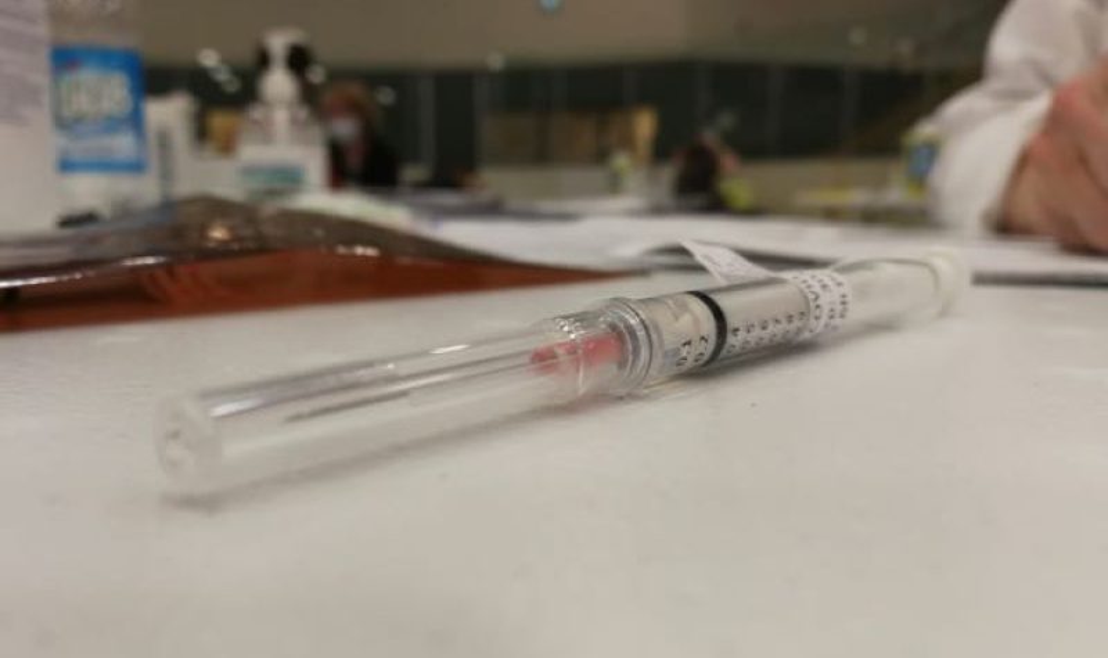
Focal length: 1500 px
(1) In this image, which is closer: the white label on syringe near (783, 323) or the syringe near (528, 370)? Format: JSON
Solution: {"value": "syringe"}
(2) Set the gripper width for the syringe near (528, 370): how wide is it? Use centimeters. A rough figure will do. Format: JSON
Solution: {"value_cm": 1}
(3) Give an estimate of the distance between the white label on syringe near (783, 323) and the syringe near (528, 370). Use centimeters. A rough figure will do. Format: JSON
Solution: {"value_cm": 4}
